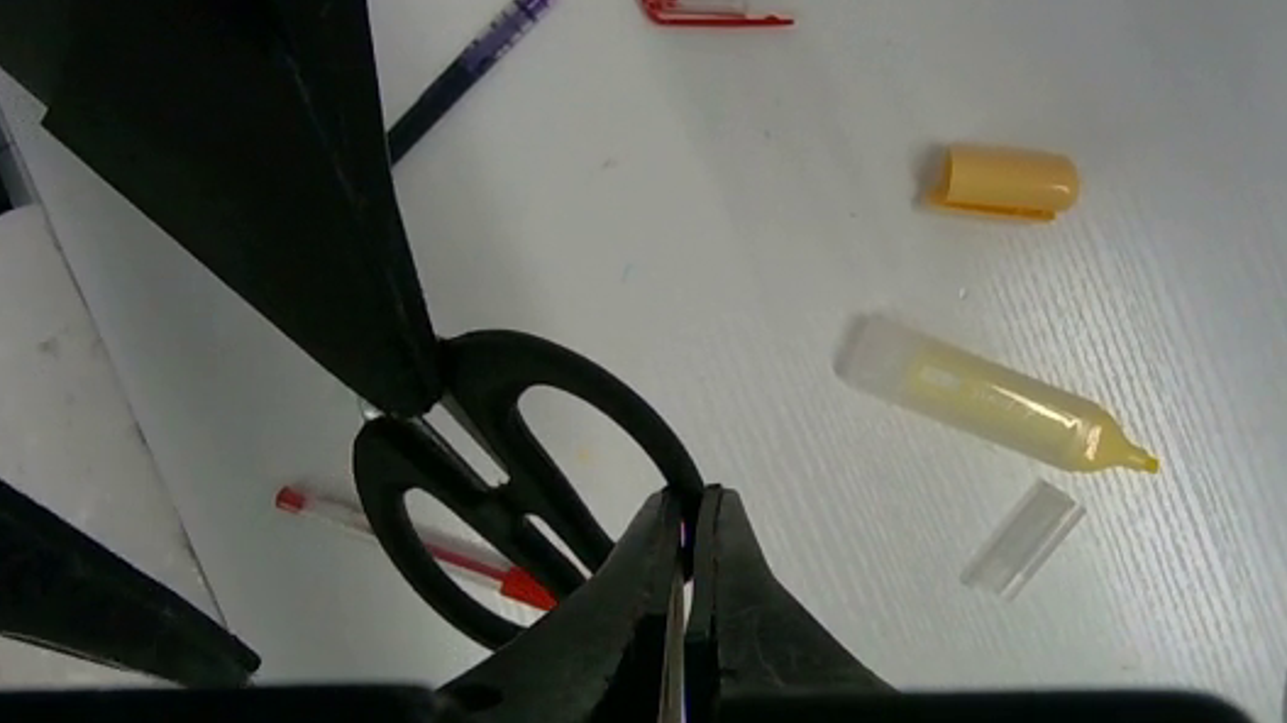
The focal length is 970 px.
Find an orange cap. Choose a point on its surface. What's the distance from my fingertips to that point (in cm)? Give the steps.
Where the fingertips would meet: pixel (696, 508), depth: about 14.9 cm
Orange cap: pixel (1004, 181), depth: about 29.2 cm
Forward = object depth - fingertip depth = 29.2 - 14.9 = 14.3 cm
Right of the fingertips: about 8.8 cm
Down from the fingertips: about -8.0 cm
Total distance = sqrt(forward^2 + right^2 + down^2) = sqrt(14.3^2 + 8.8^2 + (-8.0)^2) = 18.6 cm
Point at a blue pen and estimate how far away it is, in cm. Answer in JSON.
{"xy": [533, 3], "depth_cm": 31.1}
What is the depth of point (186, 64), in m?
0.104
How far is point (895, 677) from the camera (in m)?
0.325
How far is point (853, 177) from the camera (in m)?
0.313
